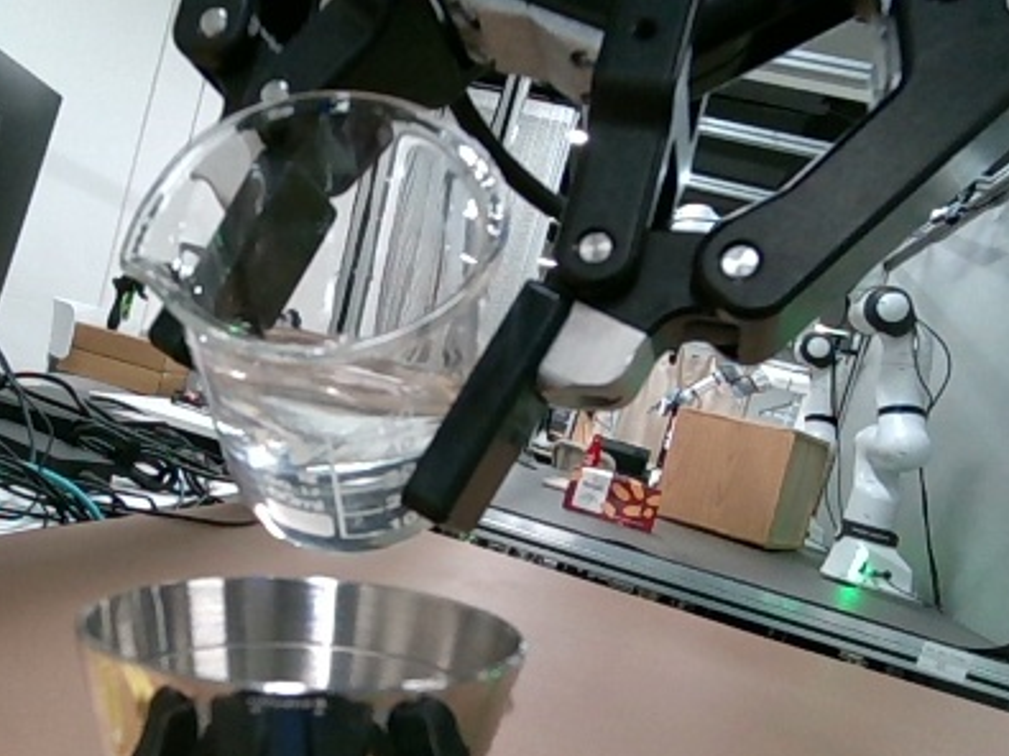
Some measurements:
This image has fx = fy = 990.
The estimated width of the cup at pixel column 318, row 243 is 56 mm.
